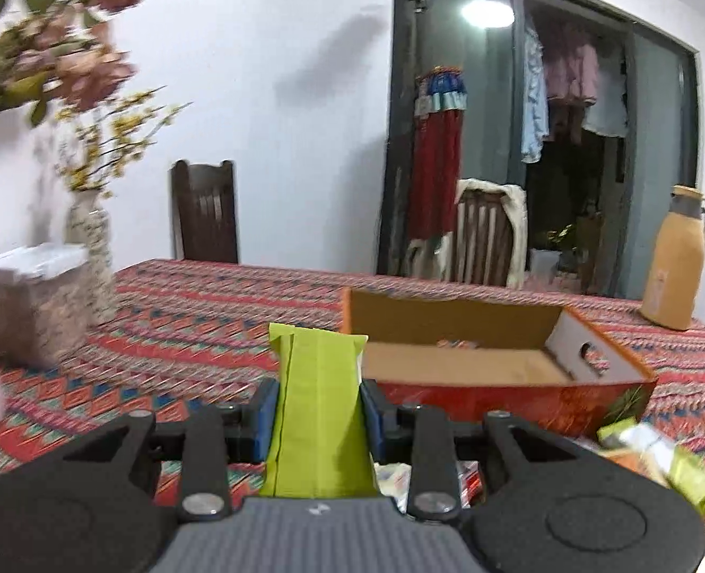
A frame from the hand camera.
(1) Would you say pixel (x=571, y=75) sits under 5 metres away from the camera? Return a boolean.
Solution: True
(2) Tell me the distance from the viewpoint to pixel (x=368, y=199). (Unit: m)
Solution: 2.05 metres
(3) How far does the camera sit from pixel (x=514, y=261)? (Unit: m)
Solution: 1.78 metres
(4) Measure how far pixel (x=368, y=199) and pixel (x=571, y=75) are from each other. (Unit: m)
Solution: 2.04 metres
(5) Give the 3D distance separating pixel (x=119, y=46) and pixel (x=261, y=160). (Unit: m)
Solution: 1.16 metres
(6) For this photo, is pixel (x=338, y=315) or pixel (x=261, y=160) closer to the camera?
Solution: Pixel (x=338, y=315)
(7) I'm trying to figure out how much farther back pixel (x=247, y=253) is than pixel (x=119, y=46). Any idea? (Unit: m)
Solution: 1.07 metres
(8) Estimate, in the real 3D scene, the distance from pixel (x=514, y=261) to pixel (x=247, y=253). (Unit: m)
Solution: 1.23 metres
